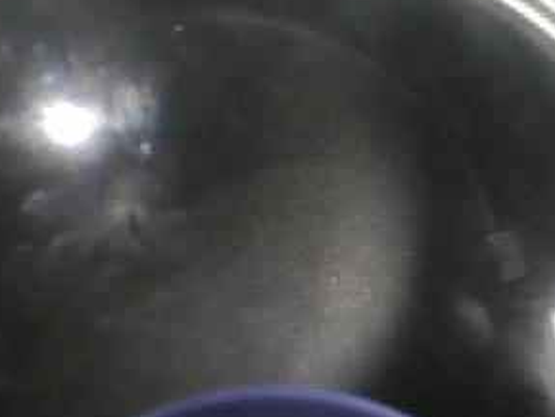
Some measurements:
Taking 4.2 inches as the threshold, is the point at (89, 248) beyond it from the camera?
Options: Yes | No

Yes

How far into the scene is the point at (310, 356), counting from the camera?
Options: 4 inches | 9 inches

9 inches

distance from the point at (20, 12) to the point at (502, 123)?
Options: 2 inches | 4 inches

4 inches

Distance of the point at (346, 237) relative to the point at (310, 356)?
Options: 2 inches | 1 inch

1 inch

Check whether the distance from the camera to the point at (502, 123) is below 3 inches.
Options: Yes | No

No

If I'm looking through this camera, how far away is the point at (166, 312)?
Options: 8 inches | 4 inches

8 inches

camera to the point at (346, 237) distance pls
Options: 9 inches | 6 inches | 13 inches | 19 inches

9 inches

